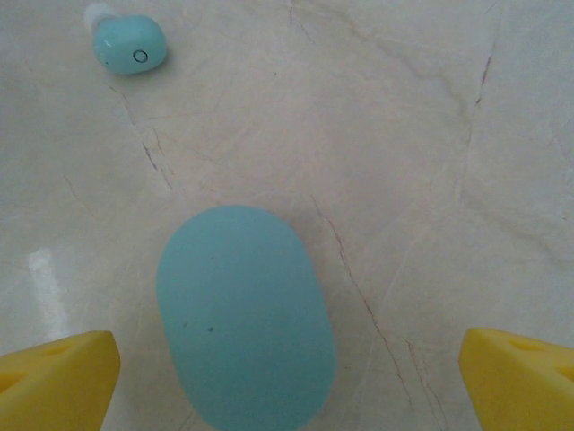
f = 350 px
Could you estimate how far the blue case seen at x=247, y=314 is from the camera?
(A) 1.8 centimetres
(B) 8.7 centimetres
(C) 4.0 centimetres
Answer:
(B) 8.7 centimetres
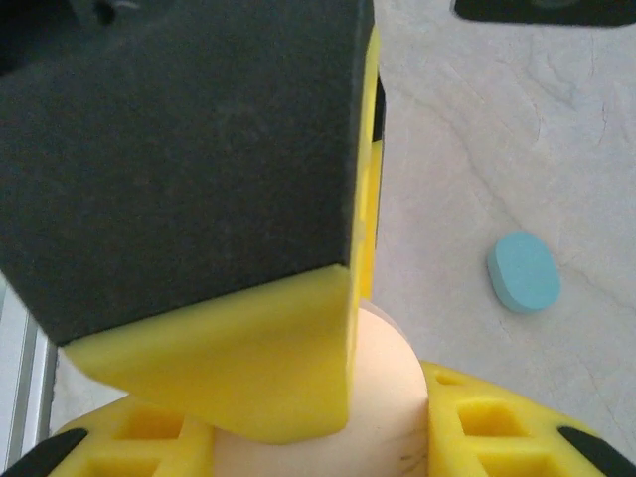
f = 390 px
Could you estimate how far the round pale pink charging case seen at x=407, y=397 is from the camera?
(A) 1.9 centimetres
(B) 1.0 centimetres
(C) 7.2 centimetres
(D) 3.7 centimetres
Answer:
(C) 7.2 centimetres
